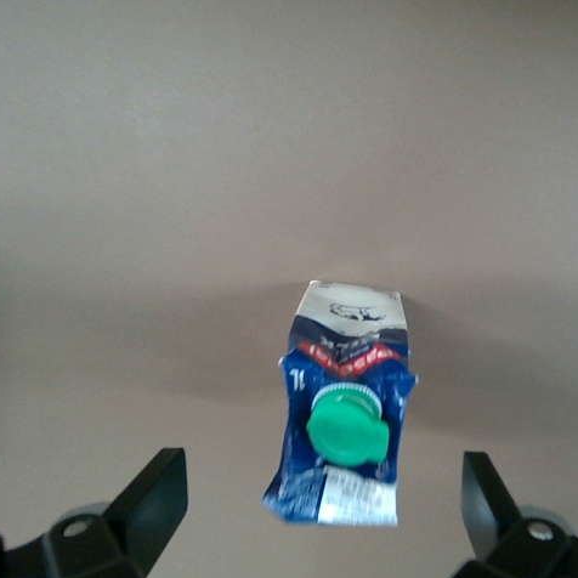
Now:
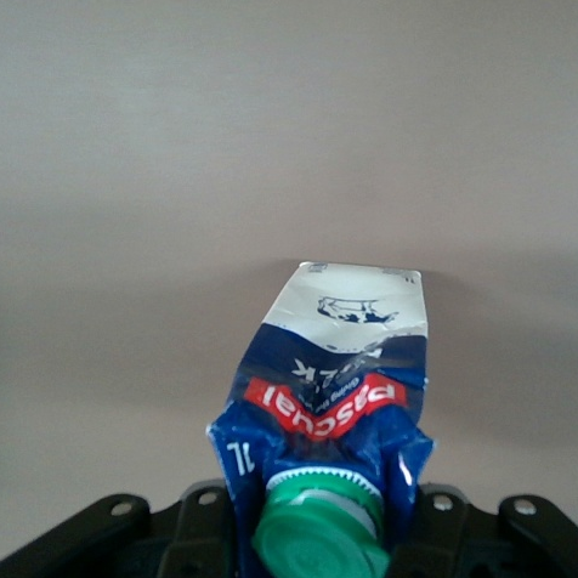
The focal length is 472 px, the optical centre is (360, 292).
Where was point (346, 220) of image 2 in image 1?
[341, 251]
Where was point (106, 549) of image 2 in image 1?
on the gripper
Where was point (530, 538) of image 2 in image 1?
on the gripper
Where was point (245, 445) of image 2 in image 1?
moved
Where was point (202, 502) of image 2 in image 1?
on the gripper
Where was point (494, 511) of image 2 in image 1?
on the gripper
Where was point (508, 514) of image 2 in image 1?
on the gripper
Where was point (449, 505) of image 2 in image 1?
on the gripper
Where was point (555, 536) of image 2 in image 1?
on the gripper
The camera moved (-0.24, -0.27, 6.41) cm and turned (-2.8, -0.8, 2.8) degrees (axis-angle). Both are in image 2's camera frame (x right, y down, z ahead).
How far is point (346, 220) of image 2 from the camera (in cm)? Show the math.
In image 1: (341, 251)
Lens distortion: small
Corrected for the turn = (341, 251) rotated by (2.8, 0.8, -2.8) degrees = (345, 229)
Disparity in y = 229 − 220 = 9 px, too small to triangulate
Depth ≈ 32.0 cm
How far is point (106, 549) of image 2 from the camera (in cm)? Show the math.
In image 1: it moves with the camera, so can't triangulate
Depth ≈ 9.9 cm
